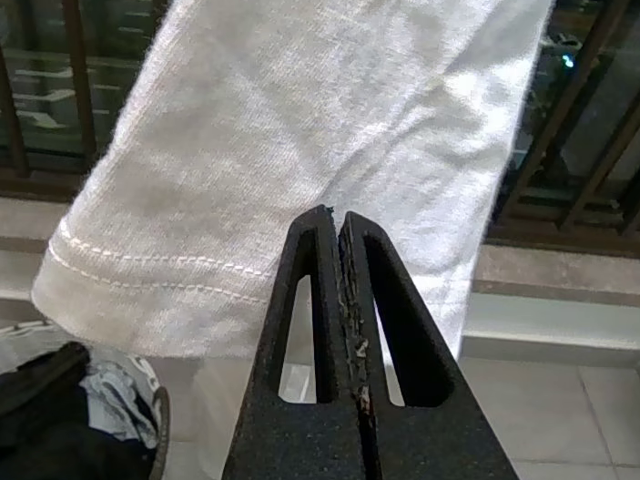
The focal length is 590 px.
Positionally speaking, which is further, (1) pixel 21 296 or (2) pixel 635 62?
(1) pixel 21 296

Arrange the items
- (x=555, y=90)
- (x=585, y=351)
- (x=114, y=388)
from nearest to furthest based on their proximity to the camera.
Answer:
(x=114, y=388)
(x=555, y=90)
(x=585, y=351)

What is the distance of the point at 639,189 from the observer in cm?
113.7

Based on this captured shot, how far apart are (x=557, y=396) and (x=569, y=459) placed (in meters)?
0.137

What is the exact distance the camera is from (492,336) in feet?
4.103

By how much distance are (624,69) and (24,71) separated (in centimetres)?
95.6

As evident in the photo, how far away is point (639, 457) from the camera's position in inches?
46.86

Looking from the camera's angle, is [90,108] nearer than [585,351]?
Yes

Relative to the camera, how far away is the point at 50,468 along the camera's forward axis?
2.263 ft

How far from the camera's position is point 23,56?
35.05 inches

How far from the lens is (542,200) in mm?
1156

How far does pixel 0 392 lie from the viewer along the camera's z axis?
76.1 centimetres

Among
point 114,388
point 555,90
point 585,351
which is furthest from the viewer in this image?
point 585,351

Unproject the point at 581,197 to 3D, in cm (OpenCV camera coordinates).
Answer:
(47.4, -7.7, 109.5)

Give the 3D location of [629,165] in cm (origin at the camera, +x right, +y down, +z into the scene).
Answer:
(58.1, -14.0, 113.4)

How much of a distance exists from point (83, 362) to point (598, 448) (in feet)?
3.261

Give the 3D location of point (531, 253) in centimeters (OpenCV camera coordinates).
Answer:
(40.4, 2.7, 115.0)

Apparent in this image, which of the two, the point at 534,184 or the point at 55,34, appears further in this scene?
the point at 534,184

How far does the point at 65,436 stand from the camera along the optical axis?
0.731 m

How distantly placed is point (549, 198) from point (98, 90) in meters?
0.843

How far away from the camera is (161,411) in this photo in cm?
73.8

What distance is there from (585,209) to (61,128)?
3.285 ft

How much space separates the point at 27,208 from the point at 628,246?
1.127 meters
